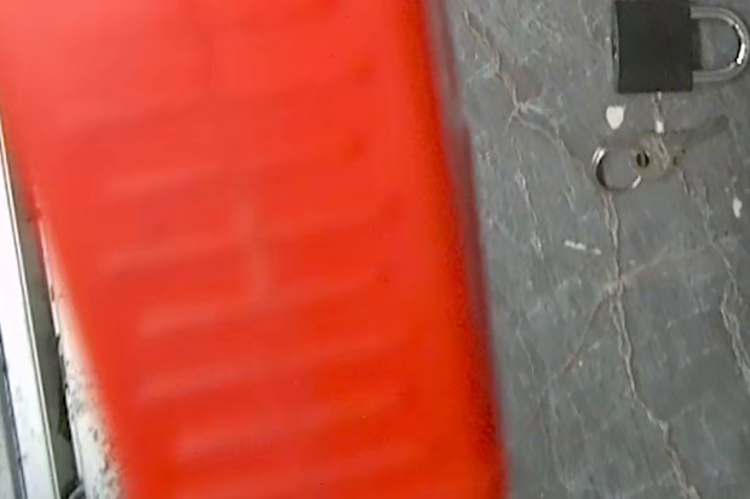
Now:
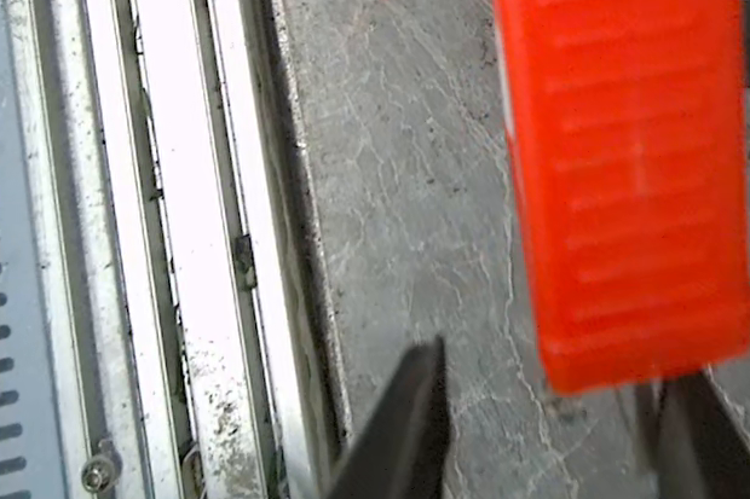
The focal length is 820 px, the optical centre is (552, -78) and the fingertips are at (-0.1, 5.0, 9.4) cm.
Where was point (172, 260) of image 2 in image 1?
[52, 287]
